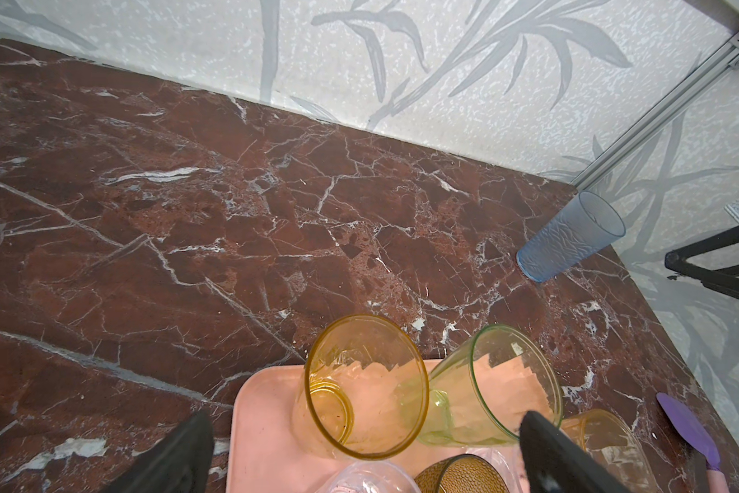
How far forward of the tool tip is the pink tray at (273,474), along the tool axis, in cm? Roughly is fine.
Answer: 10
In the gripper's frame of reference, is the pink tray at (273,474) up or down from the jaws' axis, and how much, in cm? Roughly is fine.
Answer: 19 down
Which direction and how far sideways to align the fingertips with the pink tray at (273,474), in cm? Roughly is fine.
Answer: 8 to the left
